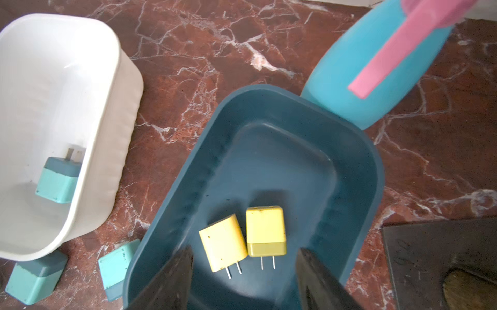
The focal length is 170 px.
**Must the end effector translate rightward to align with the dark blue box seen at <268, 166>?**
Yep

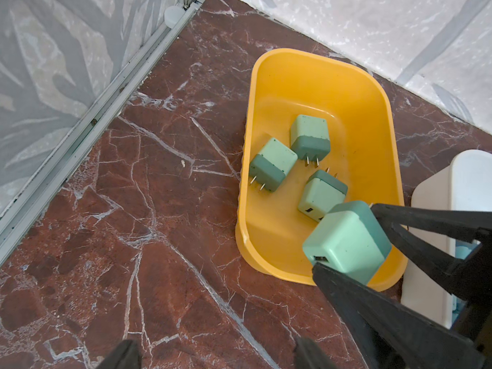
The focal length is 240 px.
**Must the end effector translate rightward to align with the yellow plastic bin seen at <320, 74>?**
Yep

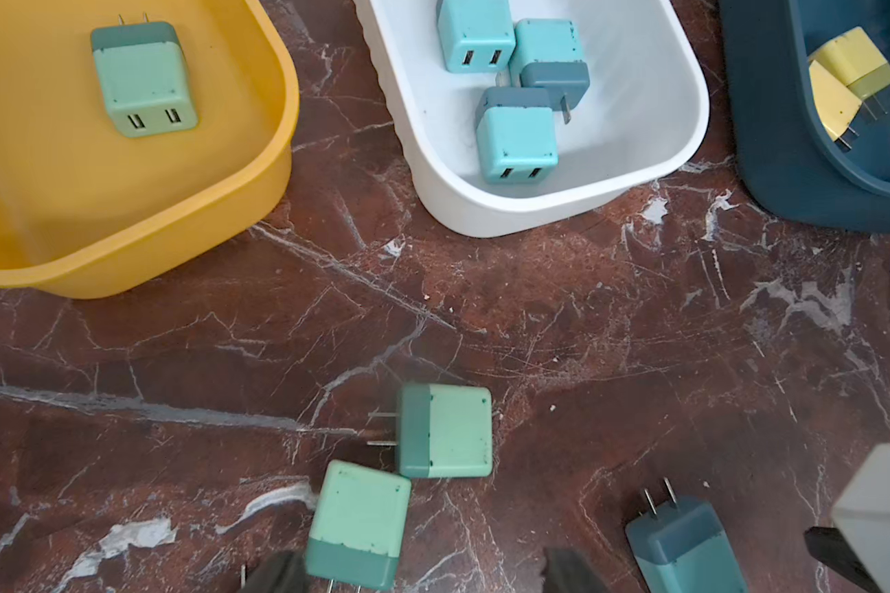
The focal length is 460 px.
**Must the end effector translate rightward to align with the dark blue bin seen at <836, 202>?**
Yep

